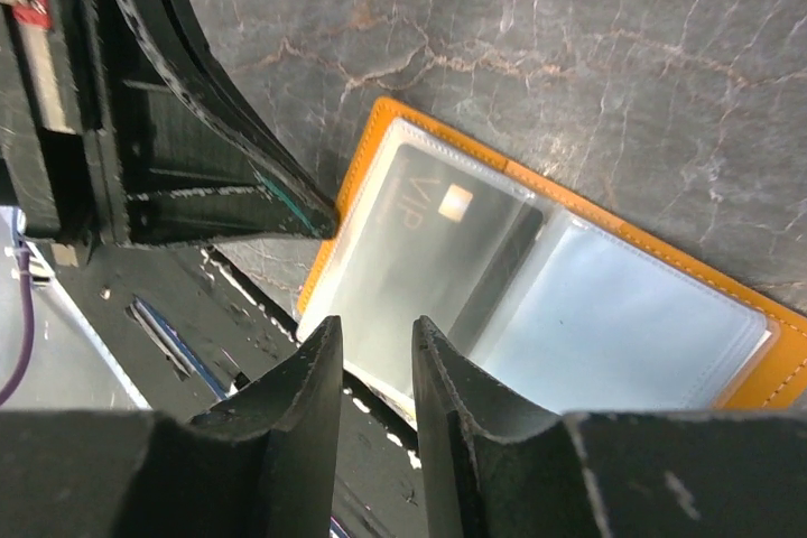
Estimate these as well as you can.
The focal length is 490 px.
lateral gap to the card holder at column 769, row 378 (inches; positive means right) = 4
